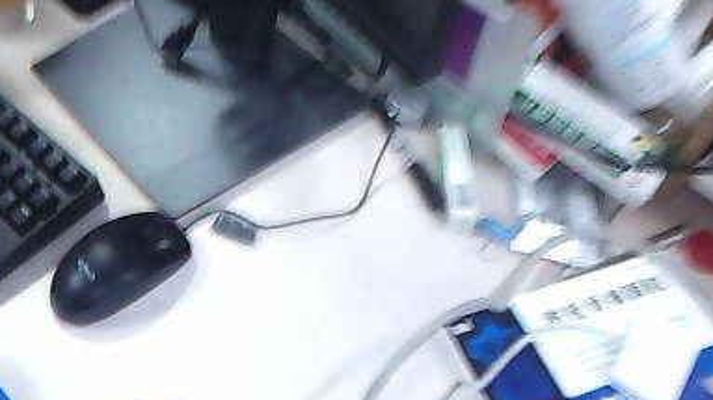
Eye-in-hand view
* **the black mouse located at x=125, y=255 length:** 10.7 centimetres
* **the black mouse located at x=125, y=255 physical width:** 6.1 centimetres
* **the black mouse located at x=125, y=255 z-depth:** 62.1 centimetres
